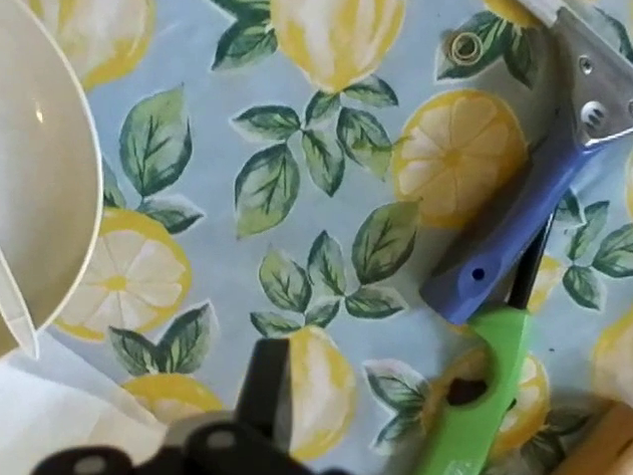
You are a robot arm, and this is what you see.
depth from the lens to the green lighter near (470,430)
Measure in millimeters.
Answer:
422 mm
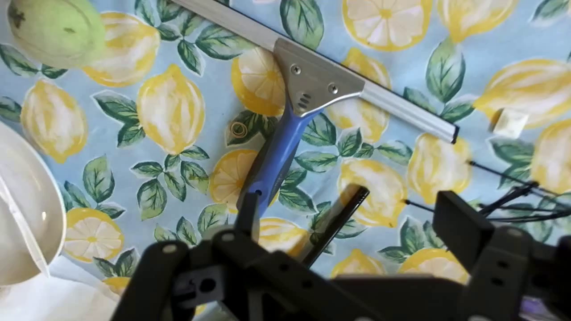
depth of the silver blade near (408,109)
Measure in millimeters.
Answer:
320 mm
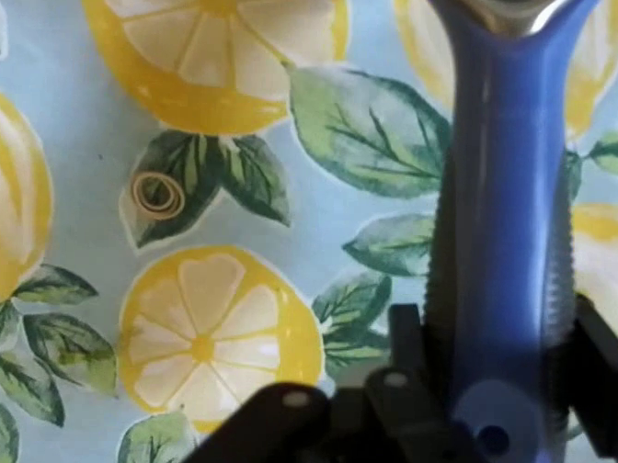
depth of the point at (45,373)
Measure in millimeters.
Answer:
263 mm
